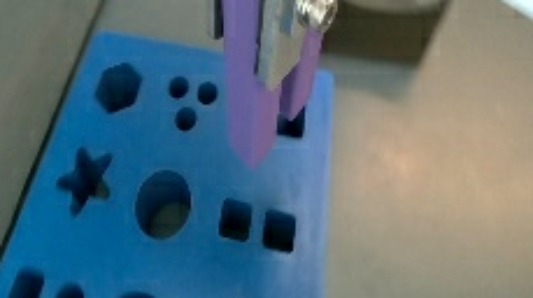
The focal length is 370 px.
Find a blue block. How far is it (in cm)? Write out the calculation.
Pixel: (140, 129)
Edges: (18, 216), (325, 235)
Size in pixels = sqrt((325 - 18)**2 + (235 - 216)**2) = 308 px
Real size ~ 23.2 cm
Depth = focal length * real size / size in pixels = 370 * 23.2 / 308 = 27.9 cm
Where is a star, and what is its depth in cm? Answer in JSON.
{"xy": [84, 182], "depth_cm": 31.7}
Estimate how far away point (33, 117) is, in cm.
35.4
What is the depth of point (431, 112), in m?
0.361
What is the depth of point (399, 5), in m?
0.416
